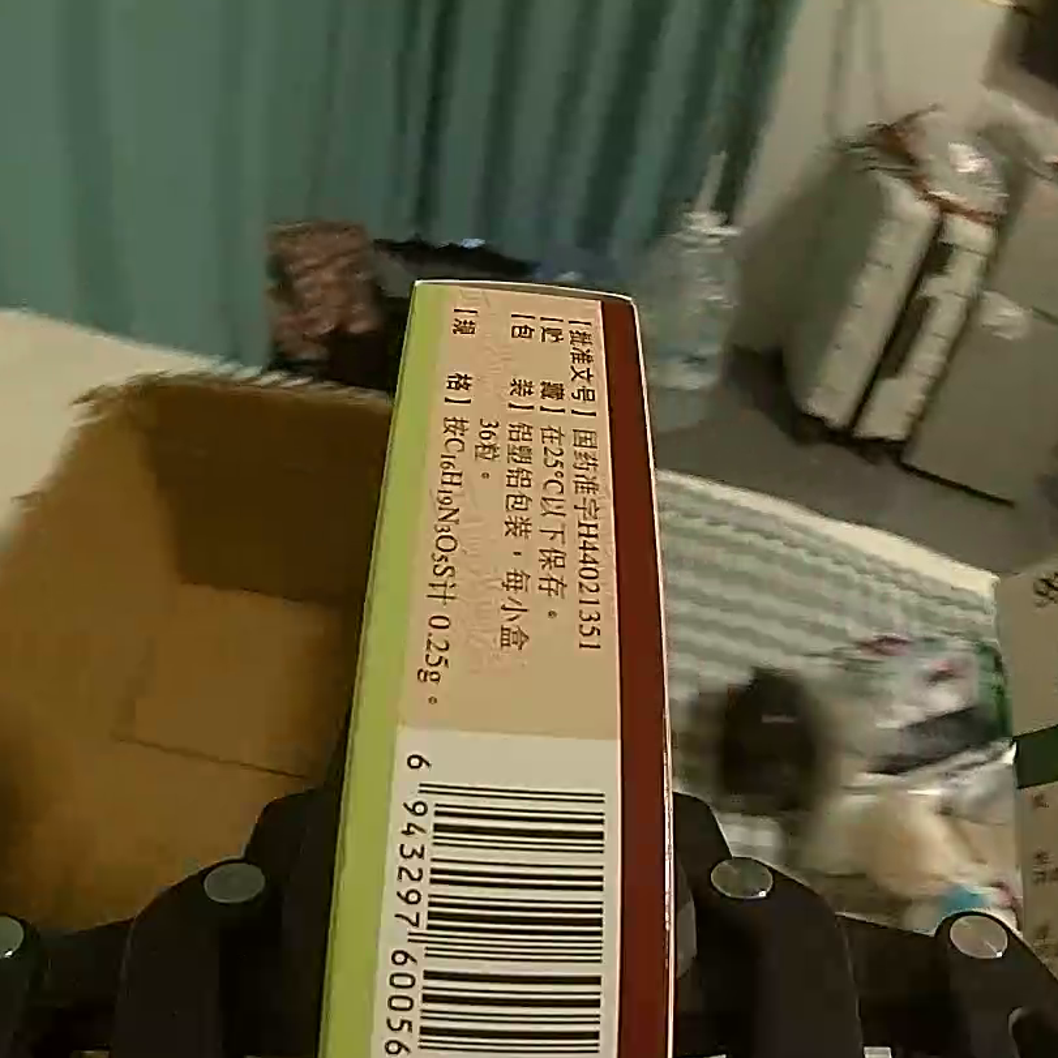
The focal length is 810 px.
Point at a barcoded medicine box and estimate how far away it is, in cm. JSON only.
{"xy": [512, 716], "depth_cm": 8.0}
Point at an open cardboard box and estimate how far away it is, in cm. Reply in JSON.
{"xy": [158, 663], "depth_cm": 39.3}
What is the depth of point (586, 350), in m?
0.105
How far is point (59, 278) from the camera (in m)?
0.851
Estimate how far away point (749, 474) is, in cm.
161.6
